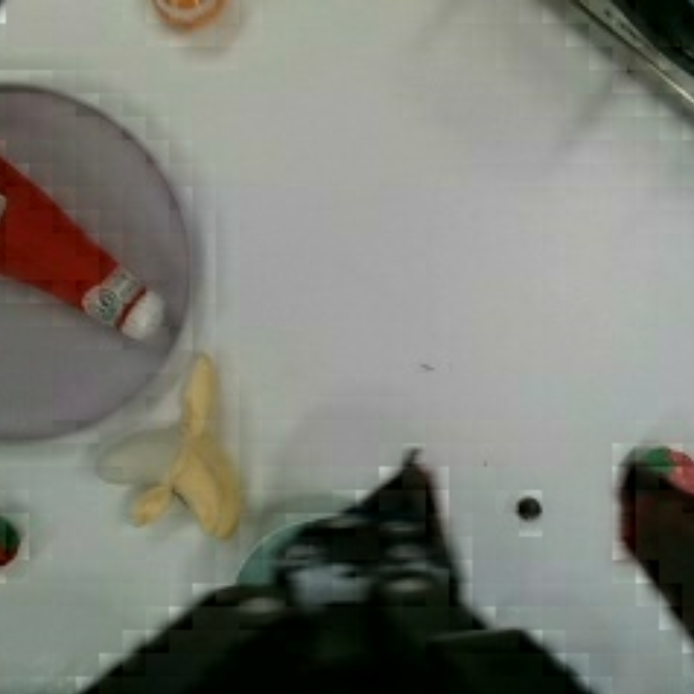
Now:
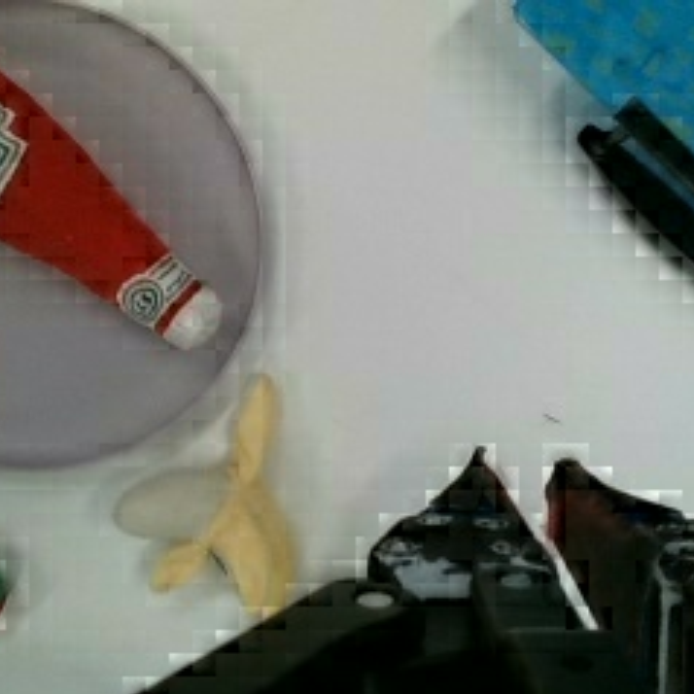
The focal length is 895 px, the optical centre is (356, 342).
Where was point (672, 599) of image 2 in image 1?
on the gripper
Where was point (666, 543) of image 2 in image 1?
on the gripper
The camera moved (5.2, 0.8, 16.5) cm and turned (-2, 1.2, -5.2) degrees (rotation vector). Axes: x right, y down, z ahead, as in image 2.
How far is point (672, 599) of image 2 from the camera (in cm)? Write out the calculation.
Same point in image 1: it moves with the camera, so can't triangulate
Depth ≈ 12.7 cm
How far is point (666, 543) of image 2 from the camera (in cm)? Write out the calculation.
Same point in image 1: it moves with the camera, so can't triangulate
Depth ≈ 13.3 cm
